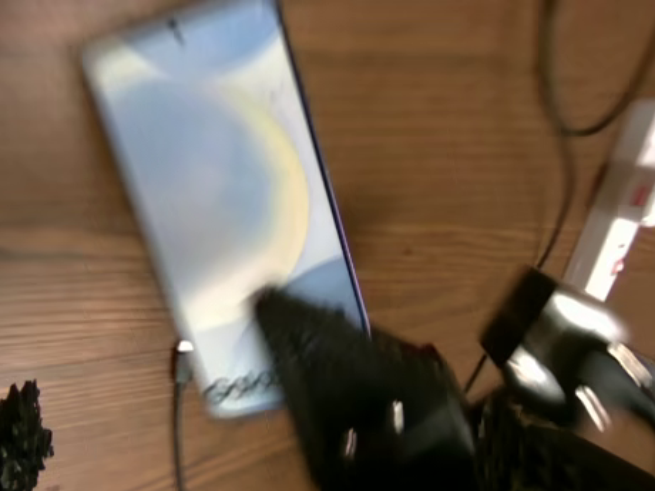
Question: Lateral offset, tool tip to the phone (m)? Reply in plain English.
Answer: Close to 0.026m left.

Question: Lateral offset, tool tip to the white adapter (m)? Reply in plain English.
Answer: Close to 0.324m right.

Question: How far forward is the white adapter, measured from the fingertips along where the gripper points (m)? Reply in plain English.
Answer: About 0.305m.

